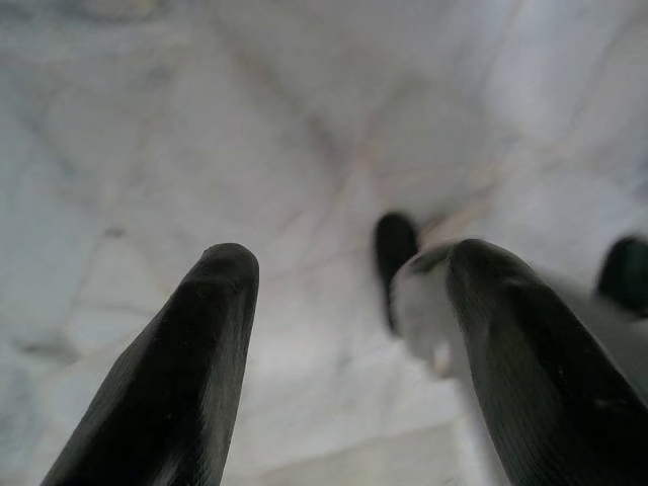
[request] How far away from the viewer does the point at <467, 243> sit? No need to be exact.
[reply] Estimated at 10 cm.
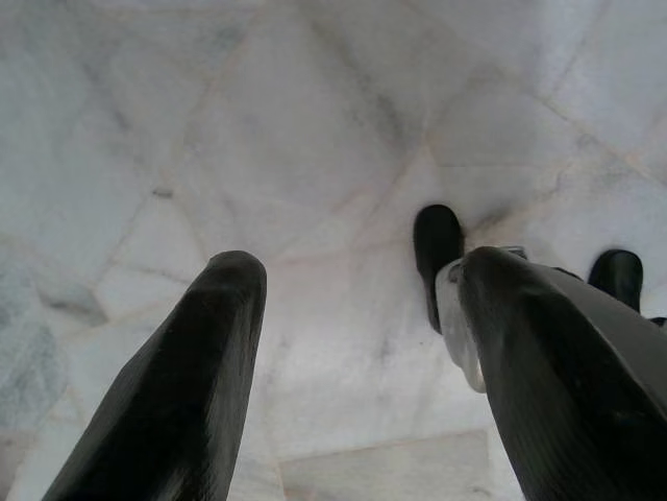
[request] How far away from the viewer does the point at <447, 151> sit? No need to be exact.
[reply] Estimated at 62 cm.
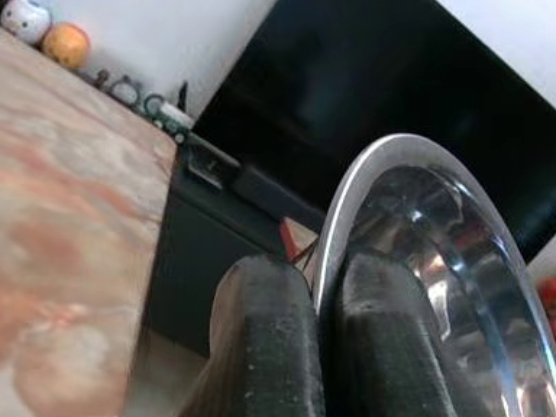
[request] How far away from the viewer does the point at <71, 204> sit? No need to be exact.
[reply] Estimated at 50 cm.
